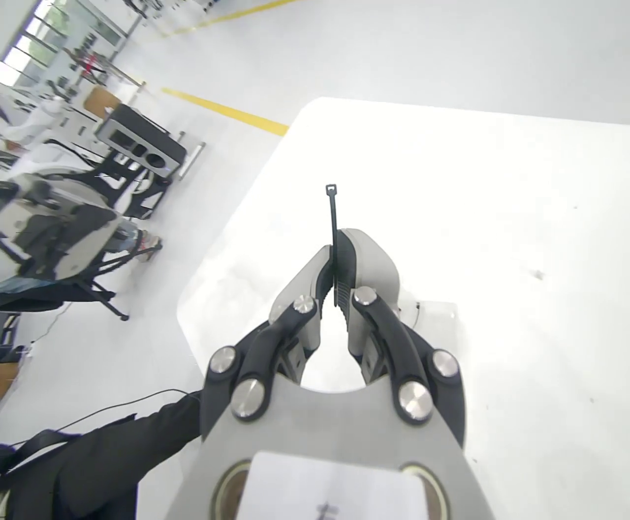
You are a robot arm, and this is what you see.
farther from camera (the surface at x=528, y=368 vs the surface at x=235, y=65) ... The surface at x=235, y=65.
farther from camera (the surface at x=324, y=20 vs the surface at x=530, y=359) ... The surface at x=324, y=20.
farther from camera (the surface at x=586, y=342 vs the surface at x=96, y=306) ... The surface at x=96, y=306.
the surface at x=198, y=38 distance from lens ... 3.50 m.
distance from the surface at x=198, y=38 to the surface at x=530, y=359 ... 5.27 m.
